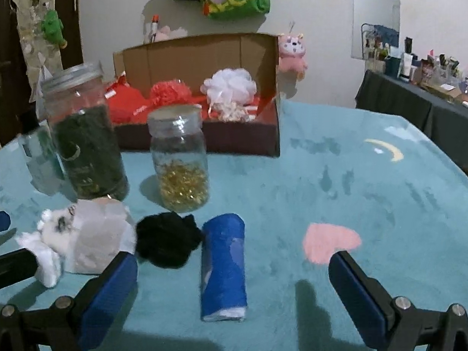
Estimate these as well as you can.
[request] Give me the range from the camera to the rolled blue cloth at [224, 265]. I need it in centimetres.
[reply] Around 12.7 cm
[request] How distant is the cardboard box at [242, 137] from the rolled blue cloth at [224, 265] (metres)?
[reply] Around 0.155 m
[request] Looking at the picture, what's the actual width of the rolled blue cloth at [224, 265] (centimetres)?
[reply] Around 2.6 cm
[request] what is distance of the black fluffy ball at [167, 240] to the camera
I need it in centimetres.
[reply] Around 13.7 cm
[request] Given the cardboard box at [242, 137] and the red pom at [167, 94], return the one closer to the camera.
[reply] The cardboard box
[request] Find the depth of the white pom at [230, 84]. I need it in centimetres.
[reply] Around 38.0 cm
